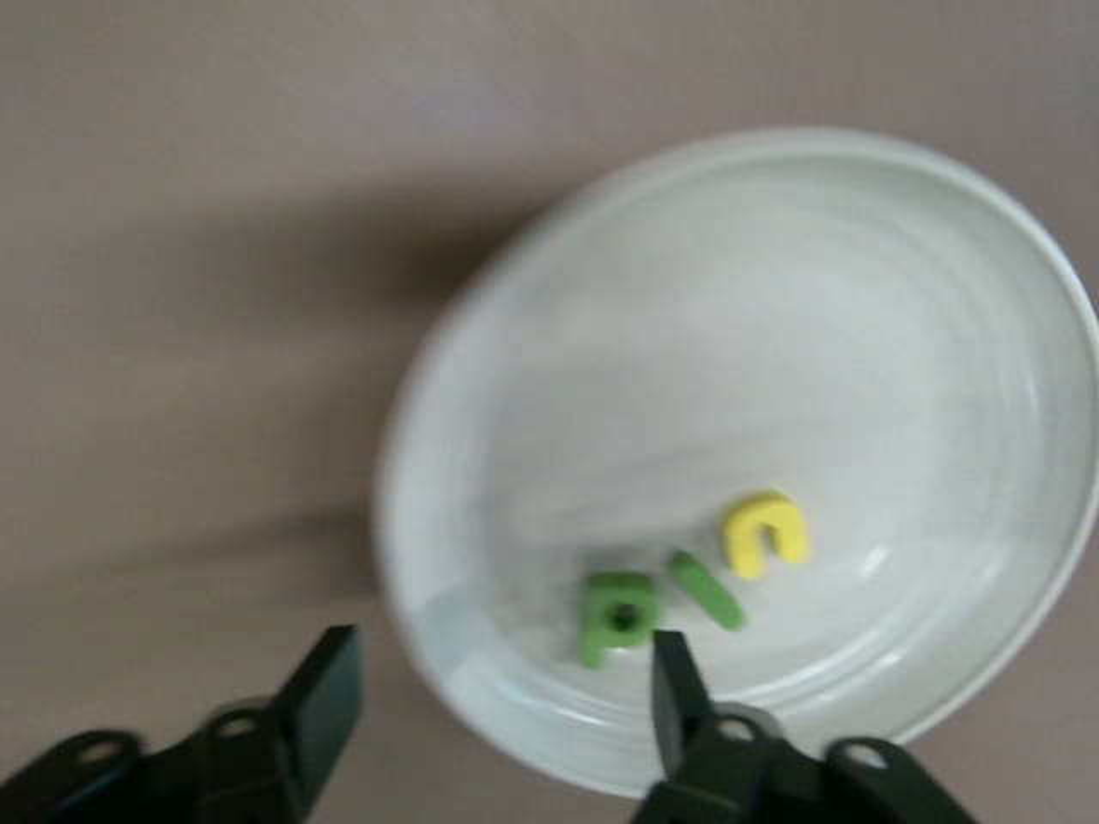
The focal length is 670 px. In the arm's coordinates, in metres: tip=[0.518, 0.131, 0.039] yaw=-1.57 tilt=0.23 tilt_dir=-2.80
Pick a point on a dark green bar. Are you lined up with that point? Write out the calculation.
Dark green bar: at (708, 593)
Spot straight below the gripper: (506, 576)
Gap right in the picture ≈ 0.061 m
Gap up in the picture ≈ -0.008 m
Picture right, in the arm's axes = (cos(yaw), sin(yaw)) = (cos(-1.57), sin(-1.57)) = (0.001, -1.000)
Picture up, in the arm's axes = (-sin(yaw), cos(yaw)) = (1.000, 0.001)
Move = gap right × picture right + gap up × picture up = 0.061 × (0.001, -1.000) + (-0.008) × (1.000, 0.001) = (-0.008, -0.061) m
New position = tip + move = (0.518, 0.131) + (-0.008, -0.061) = (0.510, 0.070) m
Distance to move = √((-0.008)² + (-0.061)²) = 0.062 m
Lined up (within 0.02 m)? 0.062 ≥ 0.02, so no
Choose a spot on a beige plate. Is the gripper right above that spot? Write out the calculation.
Beige plate: at (517, 395)
Spot straight below the gripper: (506, 576)
Gap right in the picture ≈ 0.005 m
Gap up in the picture ≈ 0.056 m
Picture right, in the arm's axes = (cos(yaw), sin(yaw)) = (cos(-1.57), sin(-1.57)) = (0.001, -1.000)
Picture up, in the arm's axes = (-sin(yaw), cos(yaw)) = (1.000, 0.001)
Move = gap right × picture right + gap up × picture up = 0.005 × (0.001, -1.000) + 0.056 × (1.000, 0.001) = (0.056, -0.005) m
New position = tip + move = (0.518, 0.131) + (0.056, -0.005) = (0.574, 0.126) m
Distance to move = √(0.056² + (-0.005)²) = 0.056 m
Lined up (within 0.02 m)? 0.056 ≥ 0.02, so no
